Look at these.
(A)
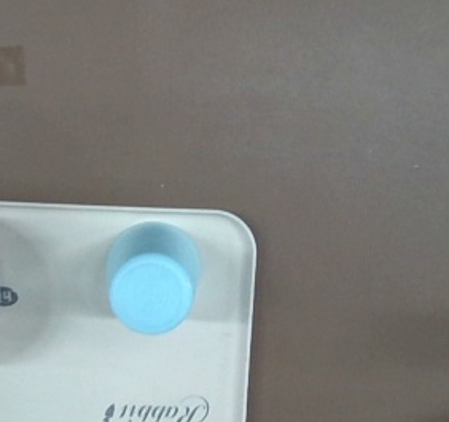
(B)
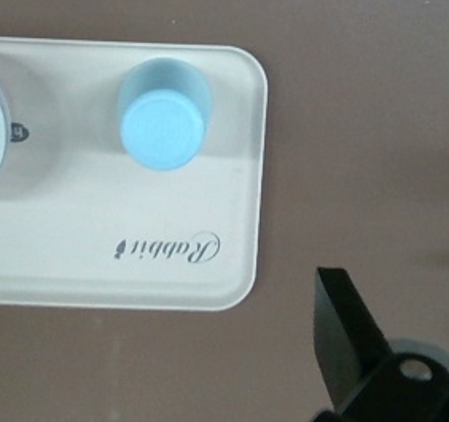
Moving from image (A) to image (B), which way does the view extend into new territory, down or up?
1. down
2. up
1
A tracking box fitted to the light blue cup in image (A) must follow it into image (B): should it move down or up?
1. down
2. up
2
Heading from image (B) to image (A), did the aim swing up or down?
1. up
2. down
1
